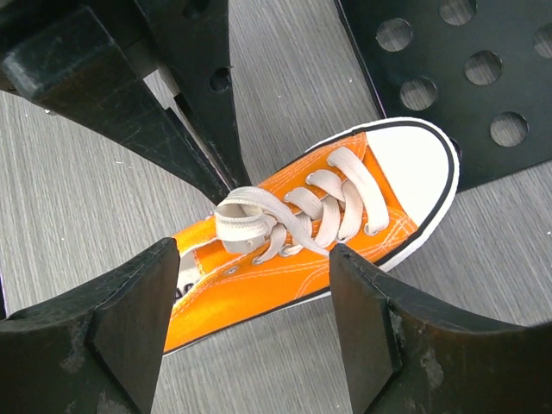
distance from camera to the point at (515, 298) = 23.5 centimeters.
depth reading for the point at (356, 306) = 10.8 centimeters.
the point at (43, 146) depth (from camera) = 29.8 centimeters.
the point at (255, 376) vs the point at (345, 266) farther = The point at (255, 376).
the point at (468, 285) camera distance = 24.0 centimeters.
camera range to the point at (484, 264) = 24.1 centimeters.
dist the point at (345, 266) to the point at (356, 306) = 1.5 centimeters.
